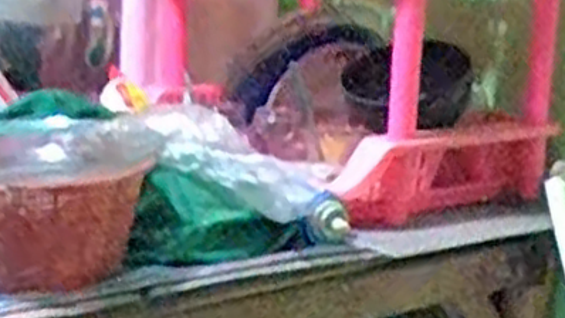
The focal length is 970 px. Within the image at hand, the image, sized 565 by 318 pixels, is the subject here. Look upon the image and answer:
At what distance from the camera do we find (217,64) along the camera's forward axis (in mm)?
1447

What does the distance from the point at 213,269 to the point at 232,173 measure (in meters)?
0.085

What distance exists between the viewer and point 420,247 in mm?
956

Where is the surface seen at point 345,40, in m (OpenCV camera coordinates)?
(0.078, -0.146, 1.196)

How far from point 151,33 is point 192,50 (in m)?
0.115

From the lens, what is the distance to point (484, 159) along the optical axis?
1060mm

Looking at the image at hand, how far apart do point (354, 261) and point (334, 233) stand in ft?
0.111

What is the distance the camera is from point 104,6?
130.3cm

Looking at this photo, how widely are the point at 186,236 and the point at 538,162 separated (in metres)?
0.443

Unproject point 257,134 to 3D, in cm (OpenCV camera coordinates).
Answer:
(-2.9, -3.0, 119.1)

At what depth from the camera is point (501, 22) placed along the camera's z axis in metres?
1.168

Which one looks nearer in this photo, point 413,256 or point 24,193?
point 24,193

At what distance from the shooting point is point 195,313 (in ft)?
2.688

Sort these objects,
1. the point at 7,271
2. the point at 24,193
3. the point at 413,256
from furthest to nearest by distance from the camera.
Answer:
1. the point at 413,256
2. the point at 7,271
3. the point at 24,193

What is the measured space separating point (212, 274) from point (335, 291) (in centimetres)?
13.1

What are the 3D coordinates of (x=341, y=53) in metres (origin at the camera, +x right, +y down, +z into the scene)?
(0.073, -0.131, 1.200)

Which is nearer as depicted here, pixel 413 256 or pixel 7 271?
pixel 7 271

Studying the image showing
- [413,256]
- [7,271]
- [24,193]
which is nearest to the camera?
[24,193]

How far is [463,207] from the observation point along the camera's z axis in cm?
108.9

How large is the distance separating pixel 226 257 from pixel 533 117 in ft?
1.421

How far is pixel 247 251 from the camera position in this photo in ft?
2.909

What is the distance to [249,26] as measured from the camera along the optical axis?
1.425m
